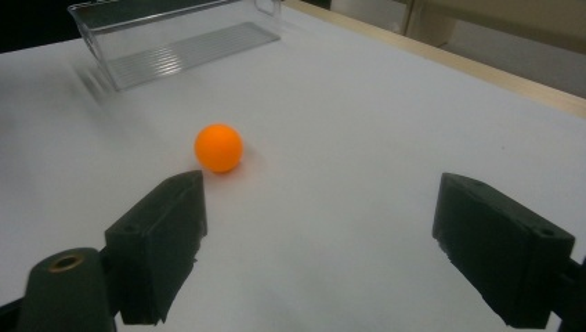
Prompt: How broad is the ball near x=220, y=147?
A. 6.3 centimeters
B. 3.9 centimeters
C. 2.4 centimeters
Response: B. 3.9 centimeters

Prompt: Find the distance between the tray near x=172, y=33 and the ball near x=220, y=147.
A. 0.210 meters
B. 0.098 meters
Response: A. 0.210 meters

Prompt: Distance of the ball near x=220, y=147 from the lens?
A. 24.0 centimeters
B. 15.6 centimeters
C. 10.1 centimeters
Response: A. 24.0 centimeters

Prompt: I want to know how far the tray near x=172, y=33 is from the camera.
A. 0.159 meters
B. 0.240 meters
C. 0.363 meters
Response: C. 0.363 meters

